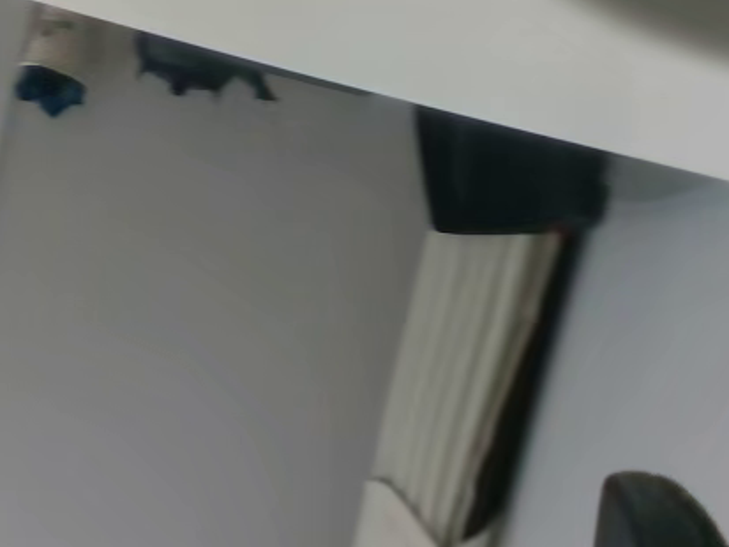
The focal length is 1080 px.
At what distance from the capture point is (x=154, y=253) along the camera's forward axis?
1.616 meters

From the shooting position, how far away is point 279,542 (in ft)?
5.333

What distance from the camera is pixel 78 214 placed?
161.2 cm

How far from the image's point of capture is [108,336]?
1615mm

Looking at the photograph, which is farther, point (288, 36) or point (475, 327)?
point (475, 327)

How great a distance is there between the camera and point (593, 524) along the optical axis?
1.069 meters

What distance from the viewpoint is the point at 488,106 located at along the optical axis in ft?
2.073

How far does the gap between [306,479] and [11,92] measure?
727 mm

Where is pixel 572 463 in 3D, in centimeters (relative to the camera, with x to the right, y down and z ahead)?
(22.0, 20.2, 115.8)

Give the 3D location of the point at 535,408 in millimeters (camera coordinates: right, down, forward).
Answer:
(207, 164, 1318)

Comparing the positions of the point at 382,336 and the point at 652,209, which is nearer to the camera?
the point at 652,209

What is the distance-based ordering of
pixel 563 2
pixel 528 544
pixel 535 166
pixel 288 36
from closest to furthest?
pixel 563 2, pixel 288 36, pixel 535 166, pixel 528 544

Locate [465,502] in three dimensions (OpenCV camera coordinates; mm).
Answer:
(124, 282, 1333)

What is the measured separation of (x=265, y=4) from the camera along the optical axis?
0.526 meters

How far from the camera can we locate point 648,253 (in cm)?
108.7

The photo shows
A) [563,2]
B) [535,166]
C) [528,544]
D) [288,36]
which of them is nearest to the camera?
[563,2]

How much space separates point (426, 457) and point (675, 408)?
19.84 inches

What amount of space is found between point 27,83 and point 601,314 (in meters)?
0.885

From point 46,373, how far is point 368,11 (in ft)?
4.087

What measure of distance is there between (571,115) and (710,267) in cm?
39.3

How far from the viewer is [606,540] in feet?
0.408

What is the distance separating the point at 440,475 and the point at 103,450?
21.64 inches

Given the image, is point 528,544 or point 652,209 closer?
point 652,209
